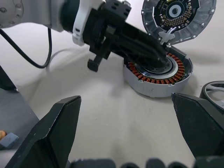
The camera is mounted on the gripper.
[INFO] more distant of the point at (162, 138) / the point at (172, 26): point at (172, 26)
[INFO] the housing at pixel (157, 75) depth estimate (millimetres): 177
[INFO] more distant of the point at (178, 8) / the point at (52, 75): point at (52, 75)
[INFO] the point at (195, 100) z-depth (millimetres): 79
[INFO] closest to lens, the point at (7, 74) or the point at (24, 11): point at (24, 11)
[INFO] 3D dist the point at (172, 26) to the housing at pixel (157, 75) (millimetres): 84
